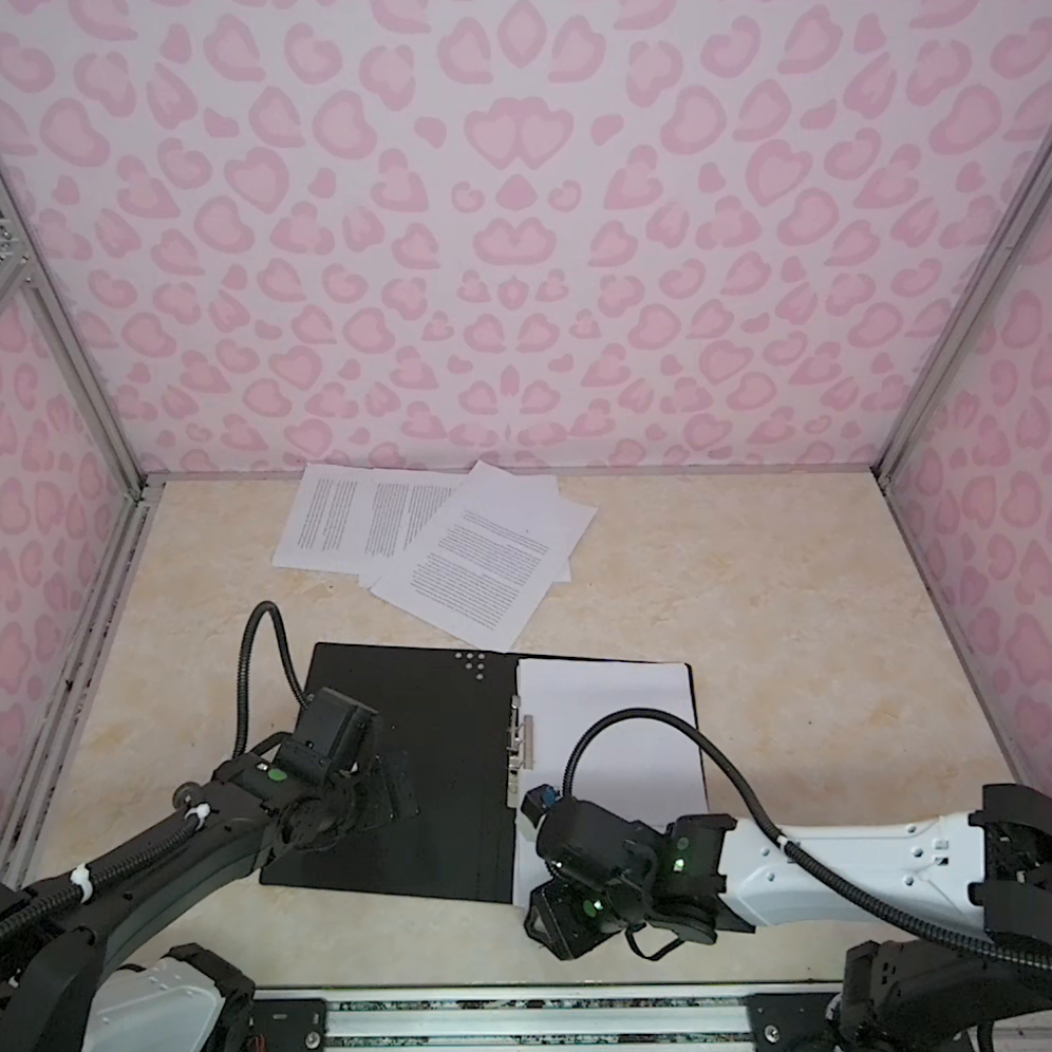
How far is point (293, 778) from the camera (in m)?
0.64
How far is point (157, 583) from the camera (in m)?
1.12
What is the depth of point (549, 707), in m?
0.96
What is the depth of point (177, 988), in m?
0.61
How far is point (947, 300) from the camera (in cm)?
104.4
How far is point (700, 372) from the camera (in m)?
1.14
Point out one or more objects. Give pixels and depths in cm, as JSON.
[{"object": "aluminium frame diagonal bar", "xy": [3, 268], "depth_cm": 90.6}]
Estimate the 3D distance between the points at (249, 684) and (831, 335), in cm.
89.3
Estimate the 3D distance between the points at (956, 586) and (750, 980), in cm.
64.0
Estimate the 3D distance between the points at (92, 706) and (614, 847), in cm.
69.2
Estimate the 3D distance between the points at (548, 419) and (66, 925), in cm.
91.7
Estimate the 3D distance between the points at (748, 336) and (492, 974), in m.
0.86
